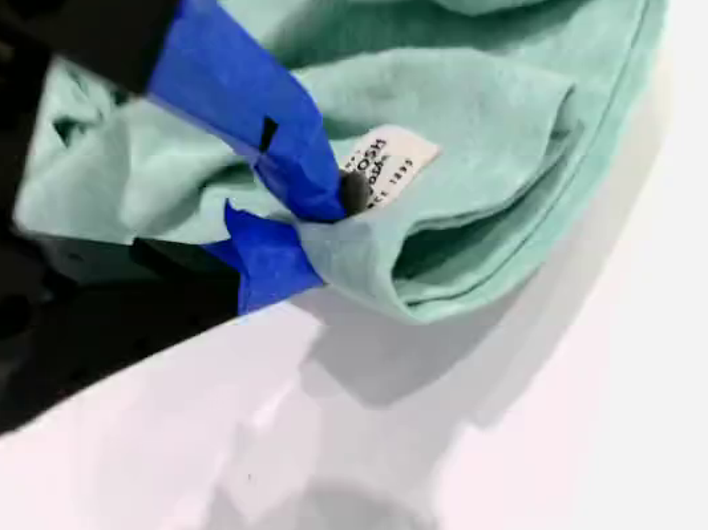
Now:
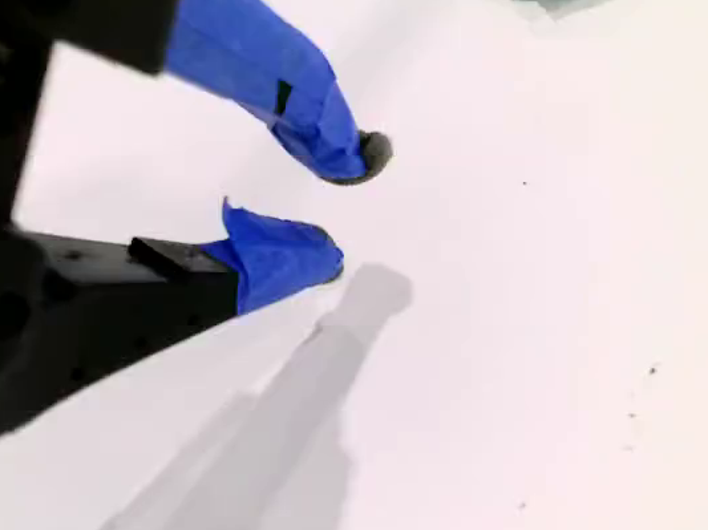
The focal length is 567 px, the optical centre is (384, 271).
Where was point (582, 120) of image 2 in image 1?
[279, 321]
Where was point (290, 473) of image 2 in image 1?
out of view
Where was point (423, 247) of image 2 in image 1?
[147, 507]
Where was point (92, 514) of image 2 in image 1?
out of view
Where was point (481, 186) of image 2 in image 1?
[198, 415]
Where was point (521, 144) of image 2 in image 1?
[230, 354]
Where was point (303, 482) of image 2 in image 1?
out of view
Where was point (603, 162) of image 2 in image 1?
[299, 375]
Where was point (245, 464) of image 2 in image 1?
out of view
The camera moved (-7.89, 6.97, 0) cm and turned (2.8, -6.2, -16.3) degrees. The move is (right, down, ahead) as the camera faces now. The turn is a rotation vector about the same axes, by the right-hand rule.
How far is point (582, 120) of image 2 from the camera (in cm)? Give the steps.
Same point in image 1: (279, 321)
Lens distortion: too large to triangulate
Depth ≈ 17.7 cm
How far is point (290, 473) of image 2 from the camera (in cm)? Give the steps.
Same point in image 1: out of view, so can't triangulate
Depth ≈ 14.0 cm
